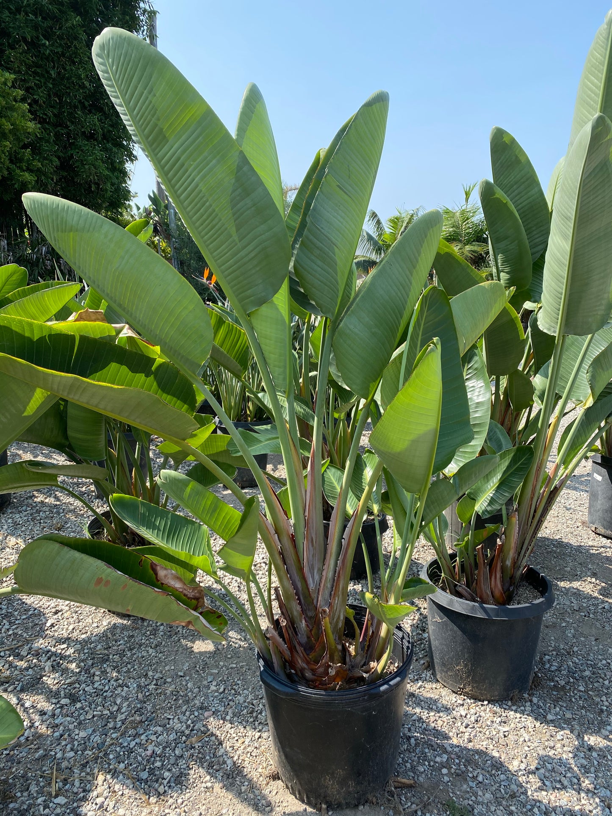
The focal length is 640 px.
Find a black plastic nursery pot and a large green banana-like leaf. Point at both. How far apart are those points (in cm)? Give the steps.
Black plastic nursery pot: pixel (338, 731), depth ≈ 187.7 cm
Large green banana-like leaf: pixel (270, 175), depth ≈ 184.5 cm
Offset in the image plane ≈ 164.0 cm
Depth offset = 187.7 − 184.5 = 3.2 cm
Distance = √(offset in the image plane² + depth offset²) = √(164.0² + 3.2²) = 164.0 cm
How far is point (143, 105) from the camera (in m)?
1.48
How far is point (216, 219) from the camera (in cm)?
157.9
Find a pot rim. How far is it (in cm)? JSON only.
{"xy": [341, 693], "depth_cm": 182.9}
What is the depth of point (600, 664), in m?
2.68
